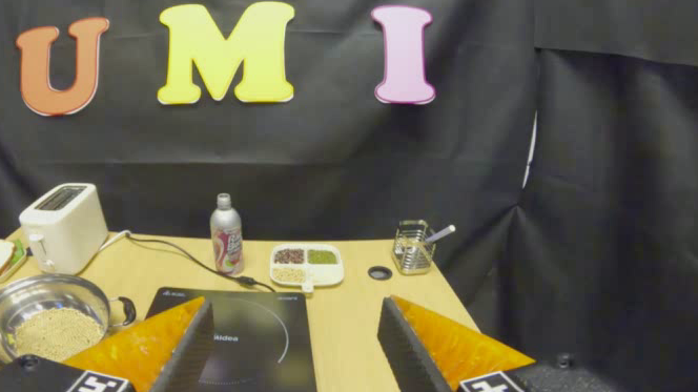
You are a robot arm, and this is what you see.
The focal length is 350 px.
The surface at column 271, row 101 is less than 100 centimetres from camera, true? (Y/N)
Y
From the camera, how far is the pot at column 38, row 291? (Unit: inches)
Estimated at 15.5 inches.
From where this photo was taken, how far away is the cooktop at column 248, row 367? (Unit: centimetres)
Close to 40.2 centimetres.
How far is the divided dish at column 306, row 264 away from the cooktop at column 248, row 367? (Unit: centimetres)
Somewhere around 34.8 centimetres.
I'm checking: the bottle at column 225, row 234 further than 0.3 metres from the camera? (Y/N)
Y
